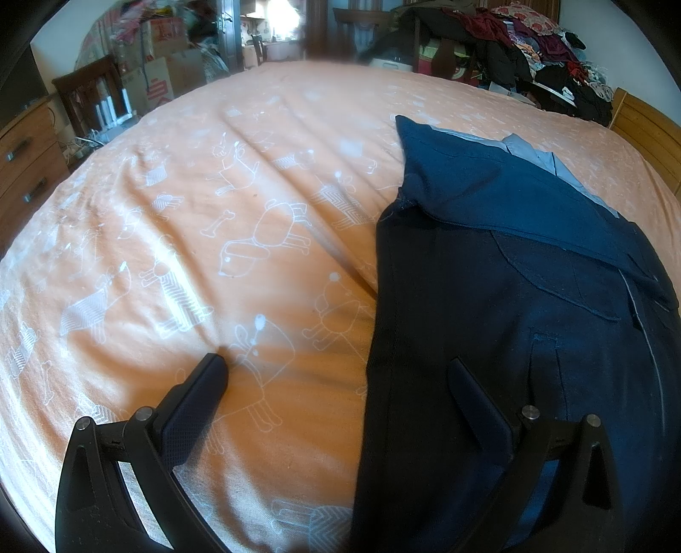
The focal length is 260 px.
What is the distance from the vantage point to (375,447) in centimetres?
7.5

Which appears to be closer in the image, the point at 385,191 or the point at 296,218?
the point at 296,218

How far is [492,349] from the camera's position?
101 mm

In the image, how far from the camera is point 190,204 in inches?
5.57

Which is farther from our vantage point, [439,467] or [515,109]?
[515,109]

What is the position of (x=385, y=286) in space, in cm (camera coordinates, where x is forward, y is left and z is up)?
(11.6, -2.0, -0.1)

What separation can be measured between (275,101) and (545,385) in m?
0.432

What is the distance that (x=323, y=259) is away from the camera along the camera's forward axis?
0.120 metres

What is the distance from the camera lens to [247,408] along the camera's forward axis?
7.9 cm

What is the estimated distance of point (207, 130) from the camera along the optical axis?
0.746 feet

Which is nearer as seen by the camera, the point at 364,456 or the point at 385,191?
the point at 364,456

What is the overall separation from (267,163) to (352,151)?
0.258ft

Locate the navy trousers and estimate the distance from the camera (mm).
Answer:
(511, 323), 109 mm

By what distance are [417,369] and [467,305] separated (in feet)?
0.147

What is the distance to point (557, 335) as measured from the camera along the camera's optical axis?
0.105 metres

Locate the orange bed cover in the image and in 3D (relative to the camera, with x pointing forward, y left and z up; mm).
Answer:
[213, 213], at (134, 73, 41)

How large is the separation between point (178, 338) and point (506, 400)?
122 millimetres

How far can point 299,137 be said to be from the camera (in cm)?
21.4

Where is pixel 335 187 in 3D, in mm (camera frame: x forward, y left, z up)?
(161, 4, 63)
